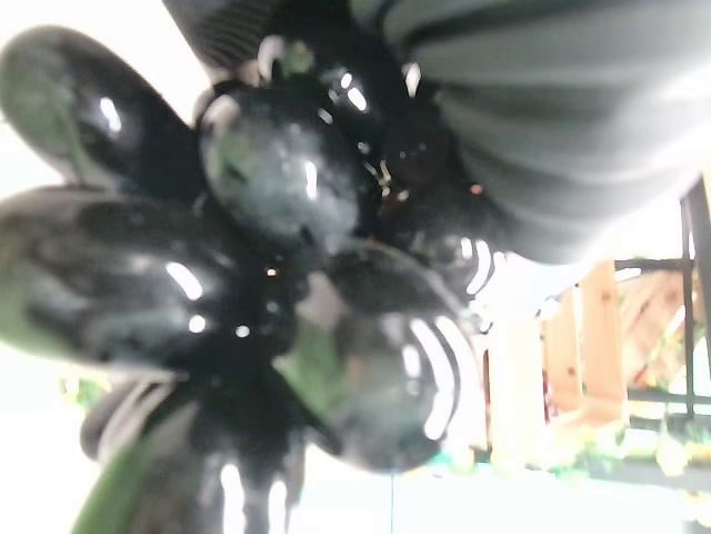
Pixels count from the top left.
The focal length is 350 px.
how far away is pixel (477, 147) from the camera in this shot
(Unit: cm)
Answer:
6 centimetres
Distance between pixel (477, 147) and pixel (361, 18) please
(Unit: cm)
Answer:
3 centimetres
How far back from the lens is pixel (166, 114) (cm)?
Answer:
7 centimetres
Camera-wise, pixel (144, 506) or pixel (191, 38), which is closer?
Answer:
pixel (144, 506)
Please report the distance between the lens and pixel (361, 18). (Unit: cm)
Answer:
7 centimetres
